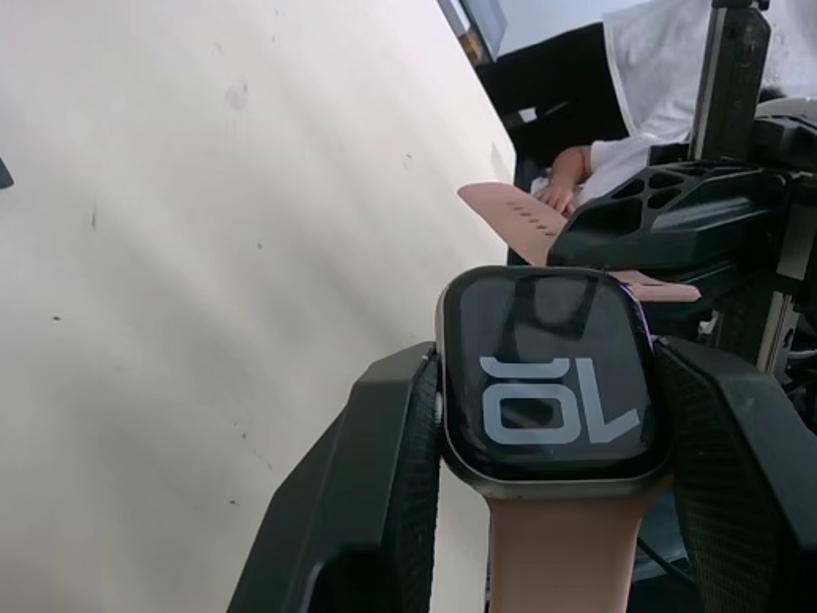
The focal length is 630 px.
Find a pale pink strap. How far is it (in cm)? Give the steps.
Position in the image: (560, 569)
Edges: (490, 584), (629, 587)
Size in pixels = sqrt((629 - 490)**2 + (587 - 584)**2) = 139 px
Real size ~ 2.1 cm
Distance = focal length * real size / size in pixels = 630 * 2.1 / 139 = 9.5 cm
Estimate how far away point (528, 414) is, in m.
0.09
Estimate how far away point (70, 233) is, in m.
0.15
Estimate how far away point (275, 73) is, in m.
0.28
